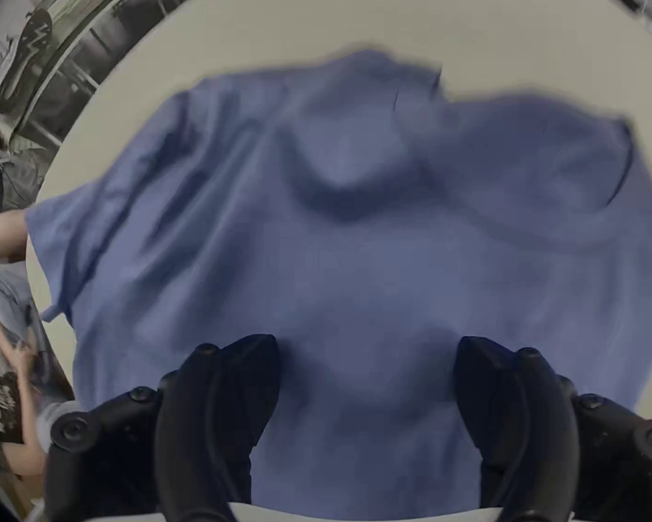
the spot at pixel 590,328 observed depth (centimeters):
8.0
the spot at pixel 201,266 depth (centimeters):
11.8
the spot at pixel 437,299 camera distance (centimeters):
9.8
